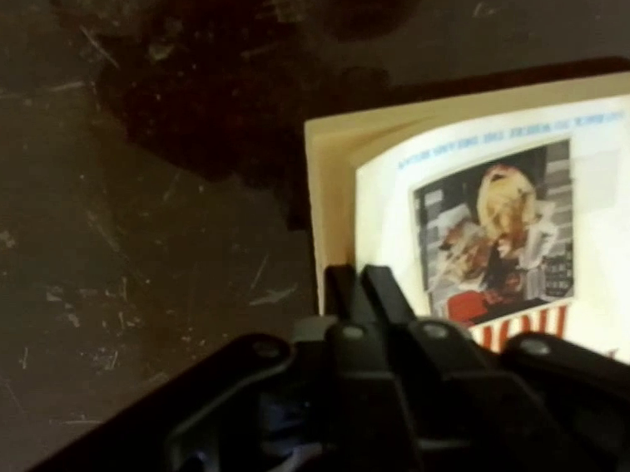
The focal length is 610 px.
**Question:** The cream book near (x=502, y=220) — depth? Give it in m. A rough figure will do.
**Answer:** 0.17m

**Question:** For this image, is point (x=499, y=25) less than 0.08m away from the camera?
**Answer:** no

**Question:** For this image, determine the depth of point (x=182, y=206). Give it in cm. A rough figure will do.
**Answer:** 18cm

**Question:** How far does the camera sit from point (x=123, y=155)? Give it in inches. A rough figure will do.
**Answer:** 7in

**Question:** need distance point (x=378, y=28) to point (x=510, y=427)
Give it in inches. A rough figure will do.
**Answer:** 4in

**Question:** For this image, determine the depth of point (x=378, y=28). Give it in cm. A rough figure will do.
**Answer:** 17cm

